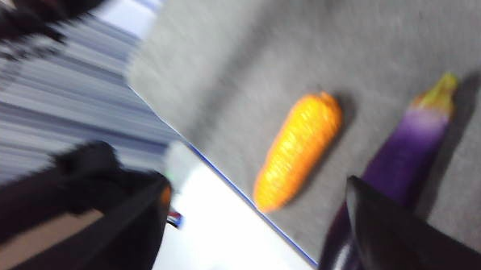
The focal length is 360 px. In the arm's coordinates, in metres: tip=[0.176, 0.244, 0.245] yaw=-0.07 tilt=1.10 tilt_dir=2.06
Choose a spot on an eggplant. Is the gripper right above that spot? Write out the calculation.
Eggplant: pixel (400, 155)
Going straight down, the gripper lands at: (480, 248)
Offset right in the picture ≈ -0.025 m
Offset up in the picture ≈ 0.063 m
Picture right, in the arm's axes = (cos(yaw), sin(yaw)) = (cos(-0.07), sin(-0.07)) = (0.998, -0.070)
Picture up, in the arm's axes = (-sin(yaw), cos(yaw)) = (0.070, 0.998)
Move = offset right × picture right + offset up × picture up = -0.025 × (0.998, -0.070) + 0.063 × (0.070, 0.998) = (-0.021, 0.065) m
New position = tip + move = (0.176, 0.244) + (-0.021, 0.065) = (0.155, 0.309) m
Length of the move = √((-0.021)² + 0.065²) = 0.068 m
Lined up (within 0.02 m)? 0.068 ≥ 0.02, so no
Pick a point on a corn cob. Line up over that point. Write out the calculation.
Corn cob: pixel (299, 148)
Going straight down, the gripper lands at: (480, 248)
Offset right in the picture ≈ -0.120 m
Offset up in the picture ≈ 0.093 m
Picture right, in the arm's axes = (cos(yaw), sin(yaw)) = (cos(-0.07), sin(-0.07)) = (0.998, -0.070)
Picture up, in the arm's axes = (-sin(yaw), cos(yaw)) = (0.070, 0.998)
Move = offset right × picture right + offset up × picture up = -0.120 × (0.998, -0.070) + 0.093 × (0.070, 0.998) = (-0.113, 0.101) m
New position = tip + move = (0.176, 0.244) + (-0.113, 0.101) = (0.063, 0.345) m
Length of the move = √((-0.113)² + 0.101²) = 0.152 m
Lined up already (within 0.02 m)? 0.152 ≥ 0.02, so no
